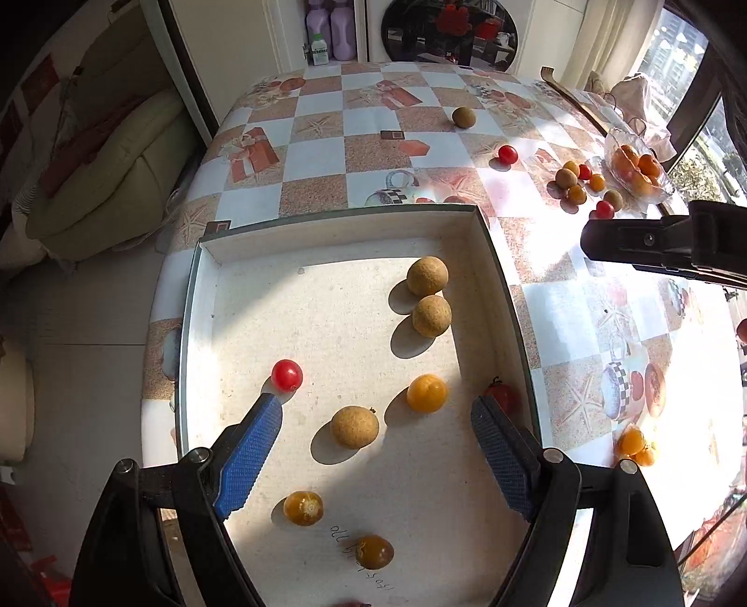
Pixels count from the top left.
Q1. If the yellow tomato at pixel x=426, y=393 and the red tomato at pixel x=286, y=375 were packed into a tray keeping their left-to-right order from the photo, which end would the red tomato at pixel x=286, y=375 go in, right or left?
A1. Left.

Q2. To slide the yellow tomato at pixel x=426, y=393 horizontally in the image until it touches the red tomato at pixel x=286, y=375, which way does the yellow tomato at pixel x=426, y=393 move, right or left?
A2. Left.

